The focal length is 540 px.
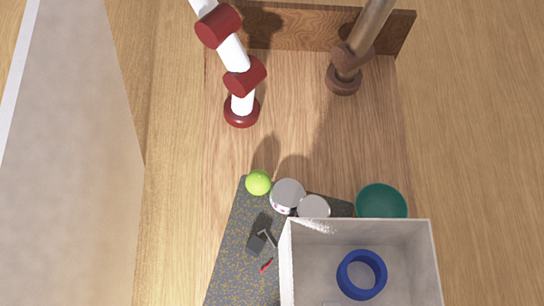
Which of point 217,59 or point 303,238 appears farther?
point 217,59

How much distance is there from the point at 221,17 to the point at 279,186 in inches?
16.14

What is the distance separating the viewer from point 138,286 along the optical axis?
1.988 meters

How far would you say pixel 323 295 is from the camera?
3.943ft

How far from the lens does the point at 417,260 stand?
3.875 feet

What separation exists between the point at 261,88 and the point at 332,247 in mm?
467

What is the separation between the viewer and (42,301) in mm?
950

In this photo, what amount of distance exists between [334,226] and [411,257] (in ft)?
0.694

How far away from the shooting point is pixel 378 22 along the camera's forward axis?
1.204m

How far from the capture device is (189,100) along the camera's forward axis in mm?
2381

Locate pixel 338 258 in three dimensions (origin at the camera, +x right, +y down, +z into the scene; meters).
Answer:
(0.153, 0.243, 1.245)

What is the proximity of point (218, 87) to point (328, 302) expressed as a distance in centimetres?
62.2

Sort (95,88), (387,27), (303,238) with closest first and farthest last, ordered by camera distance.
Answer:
(303,238), (95,88), (387,27)

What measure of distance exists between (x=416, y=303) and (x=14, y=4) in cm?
227.4

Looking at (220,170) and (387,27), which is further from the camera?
(387,27)

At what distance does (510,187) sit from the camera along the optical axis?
2340 millimetres

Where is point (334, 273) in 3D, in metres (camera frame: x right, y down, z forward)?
(0.143, 0.274, 1.228)

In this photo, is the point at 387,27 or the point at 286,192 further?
the point at 387,27

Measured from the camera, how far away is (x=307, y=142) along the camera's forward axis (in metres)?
1.384

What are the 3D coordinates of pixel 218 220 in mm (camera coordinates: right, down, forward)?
(-126, 157, 1263)

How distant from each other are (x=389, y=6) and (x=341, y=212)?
19.14 inches

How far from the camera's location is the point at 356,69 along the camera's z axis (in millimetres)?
1392

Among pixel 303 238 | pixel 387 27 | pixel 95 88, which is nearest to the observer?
pixel 303 238
